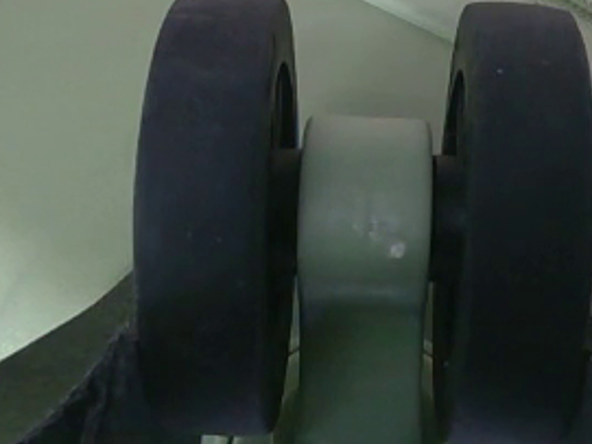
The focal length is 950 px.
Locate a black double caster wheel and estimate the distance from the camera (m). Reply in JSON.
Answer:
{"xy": [217, 222], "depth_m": 0.096}

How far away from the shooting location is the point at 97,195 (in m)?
0.17

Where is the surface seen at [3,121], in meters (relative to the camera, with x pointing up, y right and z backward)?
(0.019, -0.054, -0.180)

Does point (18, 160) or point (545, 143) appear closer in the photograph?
point (545, 143)

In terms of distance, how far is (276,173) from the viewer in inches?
4.16

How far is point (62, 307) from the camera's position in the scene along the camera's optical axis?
161mm

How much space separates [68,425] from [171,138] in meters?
0.03

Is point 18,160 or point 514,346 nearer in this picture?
point 514,346

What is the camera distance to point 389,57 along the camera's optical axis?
0.578 feet

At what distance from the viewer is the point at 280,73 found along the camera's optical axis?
108mm

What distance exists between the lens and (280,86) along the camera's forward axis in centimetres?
10.9

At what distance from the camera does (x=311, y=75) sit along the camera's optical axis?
0.574 ft

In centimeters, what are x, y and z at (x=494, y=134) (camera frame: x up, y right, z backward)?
(0.9, 2.1, -9.7)

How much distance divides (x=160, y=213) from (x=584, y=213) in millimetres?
43

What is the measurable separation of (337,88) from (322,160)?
0.07 metres

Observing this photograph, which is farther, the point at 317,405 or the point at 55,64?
the point at 55,64

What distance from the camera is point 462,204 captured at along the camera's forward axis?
10.4 centimetres

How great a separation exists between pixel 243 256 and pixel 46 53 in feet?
0.35
